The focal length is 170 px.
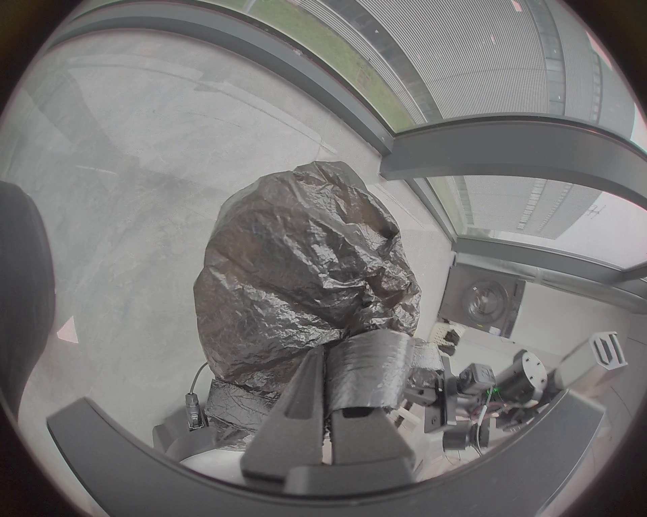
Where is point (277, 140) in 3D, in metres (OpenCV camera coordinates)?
(-0.096, -0.255, 0.322)

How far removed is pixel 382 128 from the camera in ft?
1.484

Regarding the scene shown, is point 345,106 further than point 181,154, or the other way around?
point 345,106

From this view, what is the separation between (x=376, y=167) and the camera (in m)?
0.518

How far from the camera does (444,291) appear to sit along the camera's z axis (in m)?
1.586

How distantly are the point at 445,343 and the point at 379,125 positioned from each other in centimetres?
195.3

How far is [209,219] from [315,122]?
1.112 feet

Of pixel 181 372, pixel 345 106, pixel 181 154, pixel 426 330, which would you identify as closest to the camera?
pixel 181 154

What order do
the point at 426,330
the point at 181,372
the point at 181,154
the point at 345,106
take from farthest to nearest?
the point at 426,330
the point at 345,106
the point at 181,372
the point at 181,154

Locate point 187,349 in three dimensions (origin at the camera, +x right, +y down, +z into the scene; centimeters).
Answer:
(-29.2, 19.4, 29.4)

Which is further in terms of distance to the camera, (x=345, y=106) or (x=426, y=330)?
(x=426, y=330)

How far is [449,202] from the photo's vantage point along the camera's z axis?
35.01 inches

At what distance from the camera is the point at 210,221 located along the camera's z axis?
287mm

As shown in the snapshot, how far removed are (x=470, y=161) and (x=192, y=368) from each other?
0.827 metres

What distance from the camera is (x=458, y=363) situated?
1.467 metres

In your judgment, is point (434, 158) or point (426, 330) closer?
point (434, 158)

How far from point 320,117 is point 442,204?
36.05 inches

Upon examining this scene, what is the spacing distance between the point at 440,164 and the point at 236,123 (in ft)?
1.620

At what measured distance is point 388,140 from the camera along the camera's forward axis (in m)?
0.474

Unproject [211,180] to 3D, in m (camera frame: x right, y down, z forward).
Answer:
(-0.204, -0.145, 0.269)

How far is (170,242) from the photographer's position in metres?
0.251

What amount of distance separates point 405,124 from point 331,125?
274 mm

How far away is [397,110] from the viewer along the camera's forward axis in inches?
16.10
